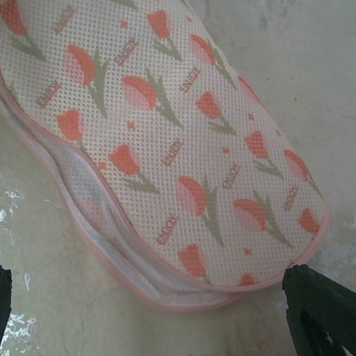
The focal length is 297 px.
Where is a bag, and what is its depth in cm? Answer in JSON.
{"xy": [152, 128], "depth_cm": 21.3}
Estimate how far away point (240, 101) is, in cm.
23.0
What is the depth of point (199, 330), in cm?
22.9
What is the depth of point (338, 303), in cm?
6.8
